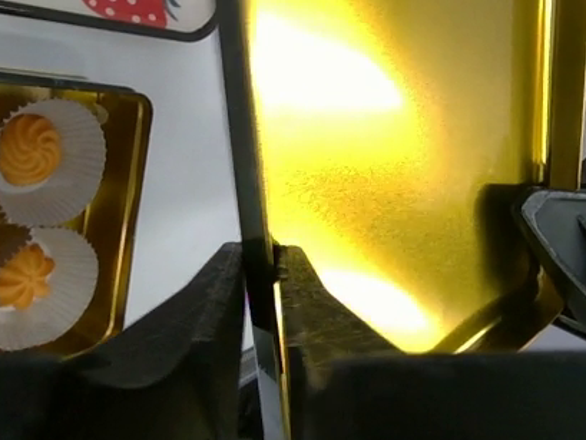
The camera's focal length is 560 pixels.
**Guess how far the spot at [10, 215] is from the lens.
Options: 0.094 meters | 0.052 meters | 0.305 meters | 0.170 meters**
0.305 meters

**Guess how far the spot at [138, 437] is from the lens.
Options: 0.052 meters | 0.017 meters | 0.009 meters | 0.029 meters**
0.052 meters

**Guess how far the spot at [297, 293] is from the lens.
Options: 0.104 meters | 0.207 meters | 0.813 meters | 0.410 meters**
0.104 meters

